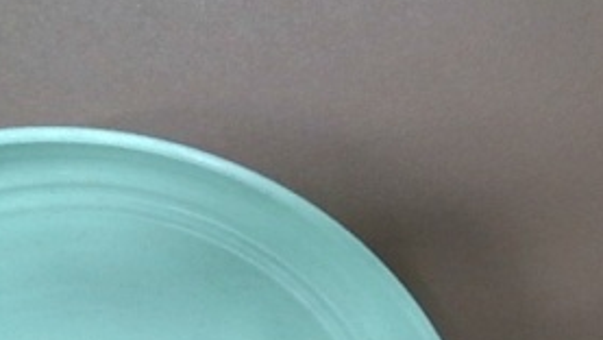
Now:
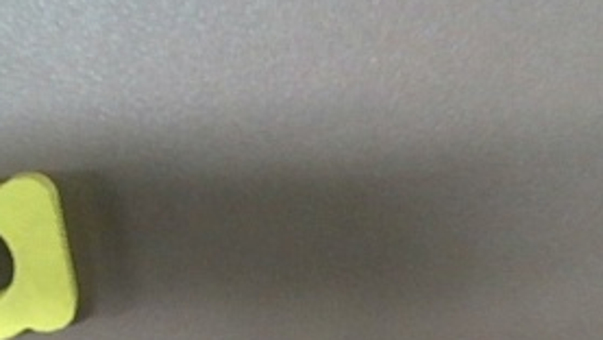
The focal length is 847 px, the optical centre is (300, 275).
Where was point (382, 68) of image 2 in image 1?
out of view
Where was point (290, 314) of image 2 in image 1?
out of view
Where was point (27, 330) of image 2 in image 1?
out of view
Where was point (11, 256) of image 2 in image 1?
out of view
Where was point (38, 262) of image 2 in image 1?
out of view
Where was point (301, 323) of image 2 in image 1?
out of view
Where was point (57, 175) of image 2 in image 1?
out of view
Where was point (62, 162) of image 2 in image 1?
out of view
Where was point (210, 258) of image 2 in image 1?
out of view
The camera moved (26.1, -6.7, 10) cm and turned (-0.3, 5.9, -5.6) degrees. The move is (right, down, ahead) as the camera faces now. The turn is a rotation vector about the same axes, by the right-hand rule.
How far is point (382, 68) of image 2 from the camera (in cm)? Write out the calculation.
In image 1: out of view, so can't triangulate
Depth ≈ 13.7 cm
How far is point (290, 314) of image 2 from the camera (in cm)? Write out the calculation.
In image 1: out of view, so can't triangulate
Depth ≈ 14.4 cm
